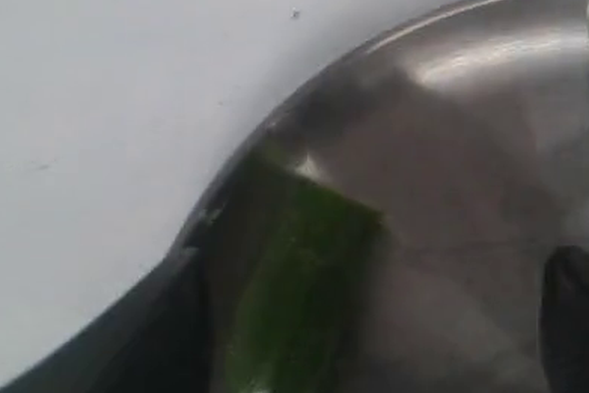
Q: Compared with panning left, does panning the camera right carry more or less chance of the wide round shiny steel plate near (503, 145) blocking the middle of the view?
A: more
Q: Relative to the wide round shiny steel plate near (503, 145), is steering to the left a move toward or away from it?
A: away from
